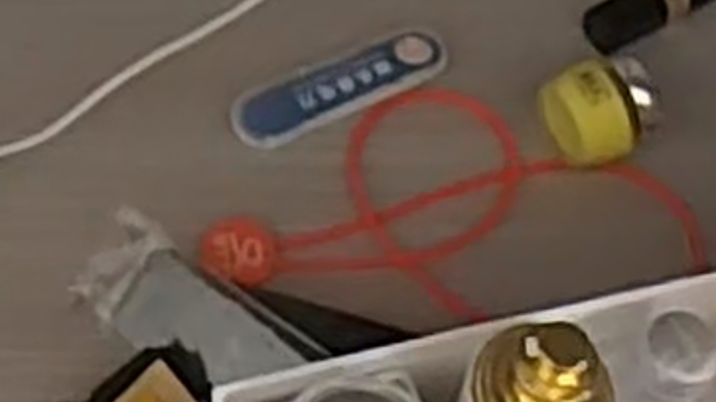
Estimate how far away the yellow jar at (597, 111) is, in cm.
61.0
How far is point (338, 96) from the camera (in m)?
0.63
